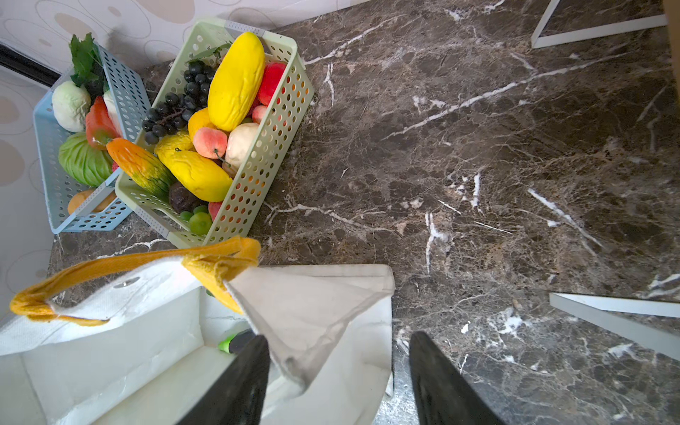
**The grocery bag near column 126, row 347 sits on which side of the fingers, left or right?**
left

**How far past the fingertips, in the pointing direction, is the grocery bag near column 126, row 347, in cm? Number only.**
10.5

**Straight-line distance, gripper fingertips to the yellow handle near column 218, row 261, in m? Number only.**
0.085

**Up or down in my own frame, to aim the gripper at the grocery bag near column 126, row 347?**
down

